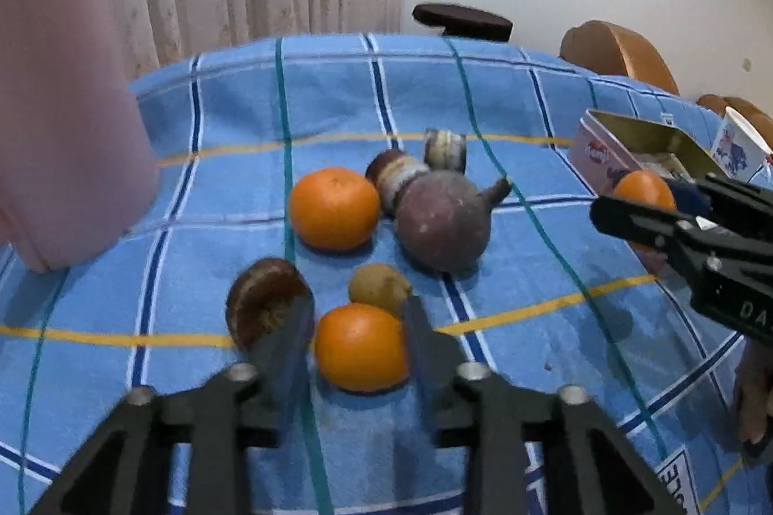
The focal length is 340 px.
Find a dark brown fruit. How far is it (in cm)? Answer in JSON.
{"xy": [260, 296], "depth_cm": 12.8}
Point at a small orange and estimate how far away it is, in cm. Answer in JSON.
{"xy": [332, 205], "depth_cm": 16.3}
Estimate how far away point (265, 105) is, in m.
0.26
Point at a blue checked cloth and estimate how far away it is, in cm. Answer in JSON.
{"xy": [379, 491], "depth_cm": 9.7}
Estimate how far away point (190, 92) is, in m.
0.26
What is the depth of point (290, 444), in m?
0.11
